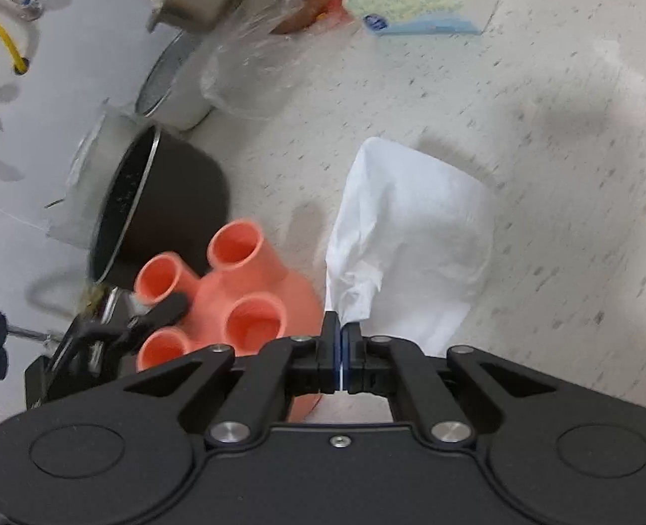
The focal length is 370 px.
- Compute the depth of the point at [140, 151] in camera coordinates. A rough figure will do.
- 444 millimeters
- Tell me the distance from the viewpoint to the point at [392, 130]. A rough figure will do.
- 275 millimeters
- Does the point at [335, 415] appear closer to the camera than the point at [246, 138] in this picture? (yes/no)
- yes
